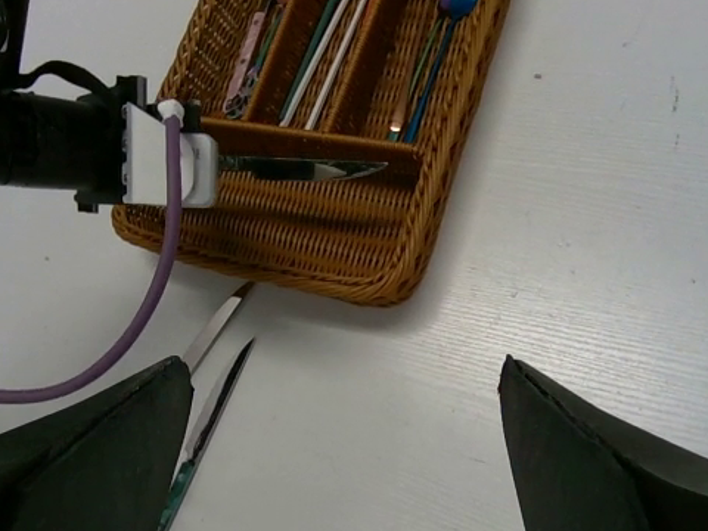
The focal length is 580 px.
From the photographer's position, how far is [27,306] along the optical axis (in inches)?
24.34

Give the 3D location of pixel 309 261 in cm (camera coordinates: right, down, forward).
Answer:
(-3.9, -0.3, 50.7)

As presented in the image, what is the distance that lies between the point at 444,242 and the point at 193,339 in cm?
24.3

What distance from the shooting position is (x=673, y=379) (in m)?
0.384

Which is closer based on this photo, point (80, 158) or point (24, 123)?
point (24, 123)

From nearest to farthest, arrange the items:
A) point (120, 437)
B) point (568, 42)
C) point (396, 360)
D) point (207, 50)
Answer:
1. point (120, 437)
2. point (396, 360)
3. point (568, 42)
4. point (207, 50)

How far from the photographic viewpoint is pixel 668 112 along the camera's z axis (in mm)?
452

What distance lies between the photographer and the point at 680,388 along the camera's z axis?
38.1 centimetres

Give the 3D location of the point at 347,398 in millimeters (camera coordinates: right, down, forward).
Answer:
(-5, 108, 460)

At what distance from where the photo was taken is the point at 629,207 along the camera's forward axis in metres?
0.437

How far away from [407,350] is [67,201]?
433 millimetres

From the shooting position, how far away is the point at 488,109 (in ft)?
1.667

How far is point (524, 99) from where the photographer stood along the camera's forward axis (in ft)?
1.642

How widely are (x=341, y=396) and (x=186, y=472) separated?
15.0cm

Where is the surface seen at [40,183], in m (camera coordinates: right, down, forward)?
(-0.190, -0.049, 0.357)

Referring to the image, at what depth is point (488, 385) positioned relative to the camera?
42.5 cm

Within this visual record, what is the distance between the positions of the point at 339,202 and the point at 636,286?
9.94 inches

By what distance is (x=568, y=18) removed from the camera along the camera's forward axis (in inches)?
20.23

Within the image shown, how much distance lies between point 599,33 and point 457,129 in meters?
0.154

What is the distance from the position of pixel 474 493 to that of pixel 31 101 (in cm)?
38.0

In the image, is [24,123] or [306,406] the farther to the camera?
[306,406]

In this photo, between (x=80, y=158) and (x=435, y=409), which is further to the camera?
(x=435, y=409)

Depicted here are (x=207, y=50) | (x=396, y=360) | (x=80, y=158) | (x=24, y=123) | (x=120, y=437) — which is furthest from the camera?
(x=207, y=50)
